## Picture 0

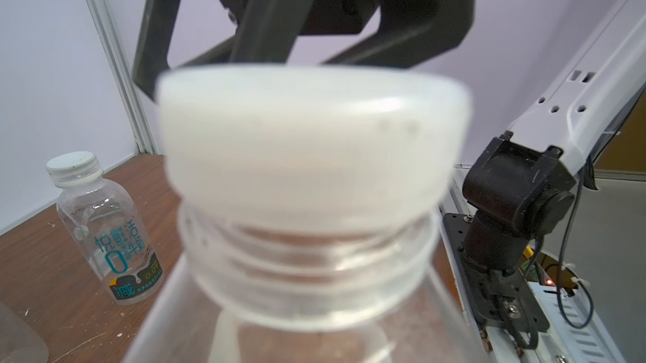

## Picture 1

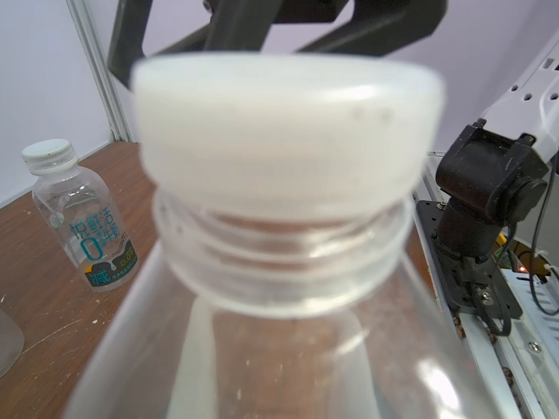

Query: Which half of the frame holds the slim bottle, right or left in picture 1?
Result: left
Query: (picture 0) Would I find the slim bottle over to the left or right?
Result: left
